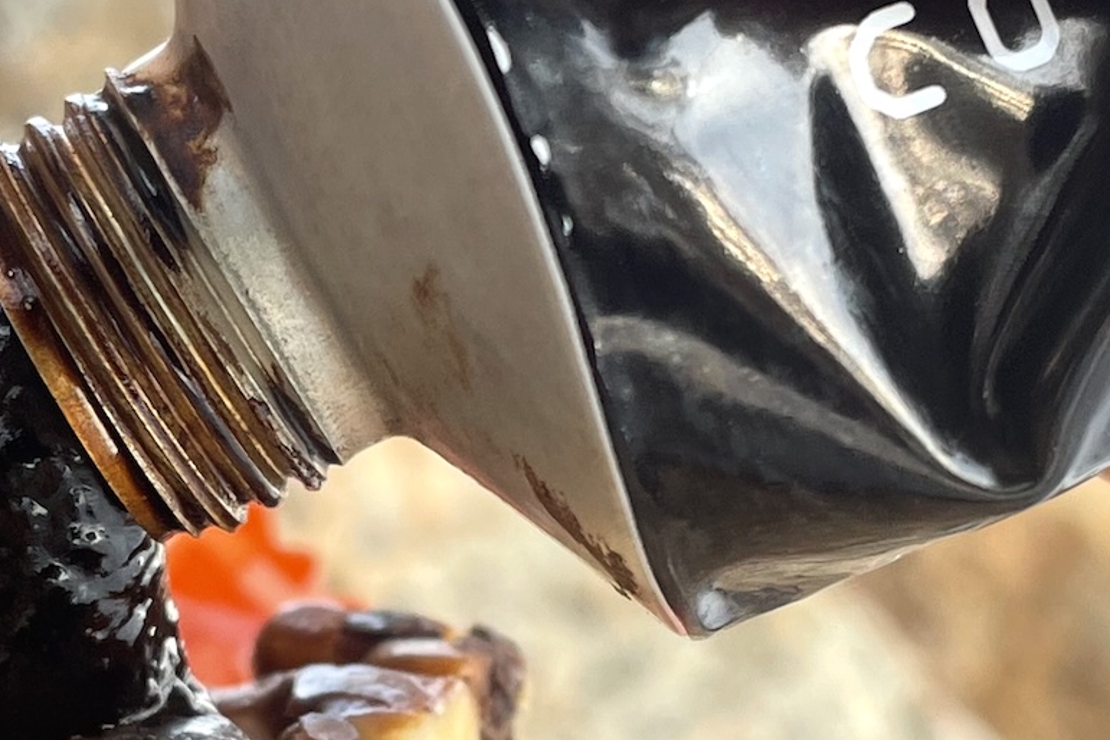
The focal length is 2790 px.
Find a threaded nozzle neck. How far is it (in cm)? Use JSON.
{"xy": [137, 317], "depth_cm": 8.5}
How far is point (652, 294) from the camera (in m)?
0.08
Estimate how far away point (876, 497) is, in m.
0.08
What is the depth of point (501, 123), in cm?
7.7
